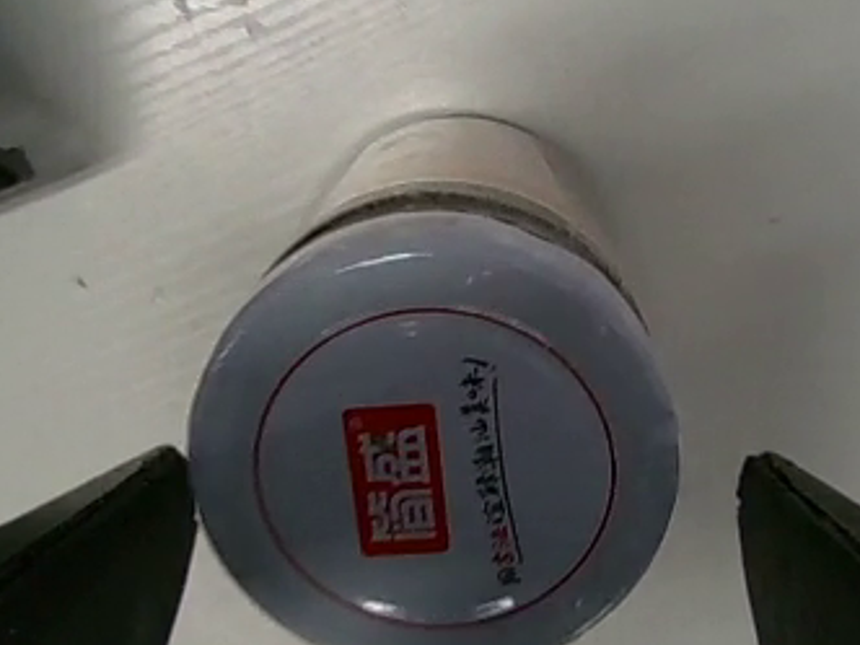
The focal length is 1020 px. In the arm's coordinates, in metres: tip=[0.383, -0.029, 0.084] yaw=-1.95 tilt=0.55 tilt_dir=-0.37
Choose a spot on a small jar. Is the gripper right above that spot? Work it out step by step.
Small jar: pixel (436, 436)
Going straight down, the gripper lands at: (465, 475)
Offset right in the image ≈ -0.002 m
Offset up in the image ≈ 0.018 m
Image right, in the arm's axes = (cos(yaw), sin(yaw)) = (cos(-1.95), sin(-1.95)) = (-0.370, -0.929)
Image up, in the arm's axes = (-sin(yaw), cos(yaw)) = (0.929, -0.370)
Move = offset right * image right + offset up * image up = -0.002 * (-0.370, -0.929) + 0.018 * (0.929, -0.370) = (0.017, -0.005) m
Target = tip + move = (0.383, -0.029) + (0.017, -0.005) = (0.400, -0.034) m
Length of the move = sqrt(0.017^2 + (-0.005)^2) = 0.018 m
Lined up (within 0.02 m)? 0.018 < 0.02, so yes
